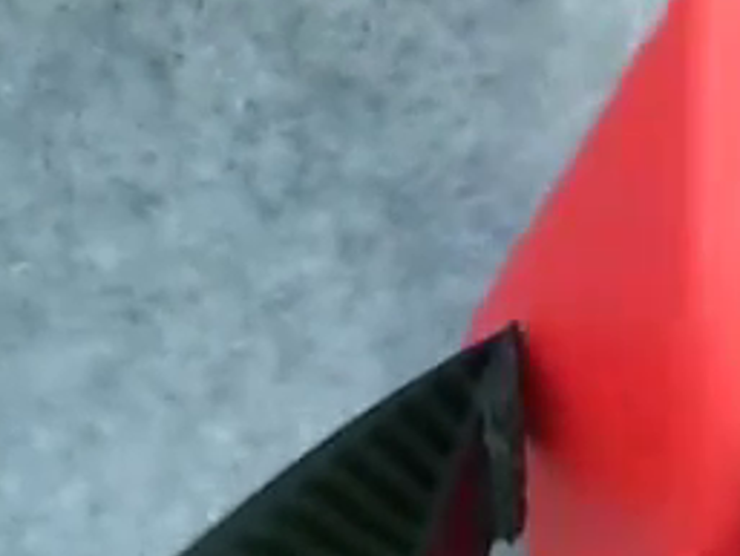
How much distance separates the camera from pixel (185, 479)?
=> Somewhere near 5.5 inches.
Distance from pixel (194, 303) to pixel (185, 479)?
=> My estimate is 0.8 inches.
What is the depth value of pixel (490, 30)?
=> Depth: 4.5 inches.
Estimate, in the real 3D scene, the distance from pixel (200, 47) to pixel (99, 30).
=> I get 0.4 inches.
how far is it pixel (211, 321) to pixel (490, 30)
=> It's about 1.6 inches.
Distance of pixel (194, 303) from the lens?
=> 5.2 inches.
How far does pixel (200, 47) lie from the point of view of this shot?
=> About 4.8 inches.
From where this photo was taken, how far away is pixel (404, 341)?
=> Around 5.0 inches.
